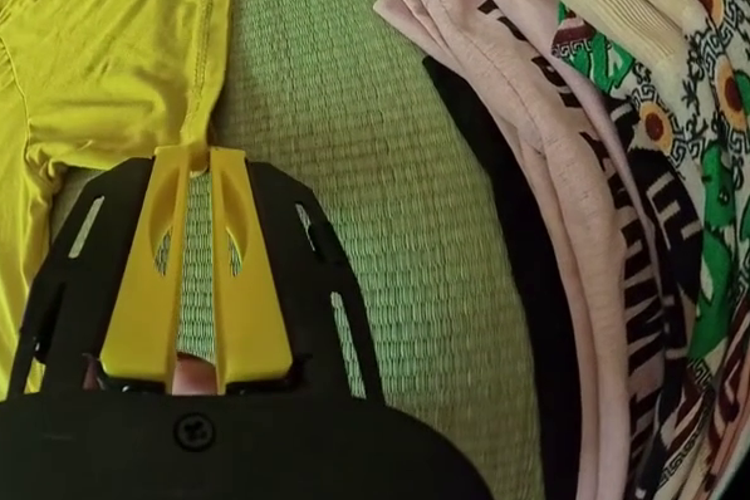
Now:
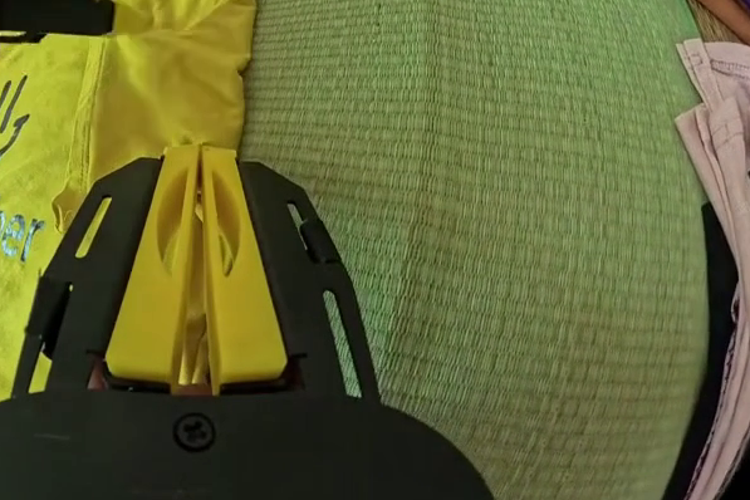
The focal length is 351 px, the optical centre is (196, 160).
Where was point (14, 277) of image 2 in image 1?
out of view
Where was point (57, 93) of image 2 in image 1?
out of view
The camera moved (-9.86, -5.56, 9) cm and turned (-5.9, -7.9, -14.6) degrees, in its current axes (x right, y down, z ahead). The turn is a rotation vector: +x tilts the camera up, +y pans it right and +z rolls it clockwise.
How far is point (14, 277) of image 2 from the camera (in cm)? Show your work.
In image 1: out of view, so can't triangulate
Estimated depth ≈ 26.3 cm
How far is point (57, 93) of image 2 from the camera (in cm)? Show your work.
In image 1: out of view, so can't triangulate
Estimated depth ≈ 34.4 cm
